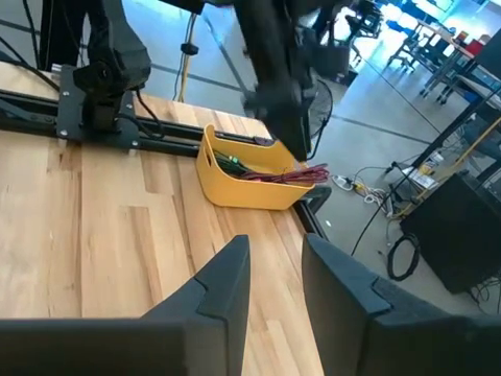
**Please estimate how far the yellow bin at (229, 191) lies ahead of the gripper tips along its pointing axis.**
41.6 centimetres in the pointing direction.

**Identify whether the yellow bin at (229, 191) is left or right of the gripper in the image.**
Left, as far as I can tell.

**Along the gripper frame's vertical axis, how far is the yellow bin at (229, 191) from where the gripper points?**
Go 14.0 centimetres down.

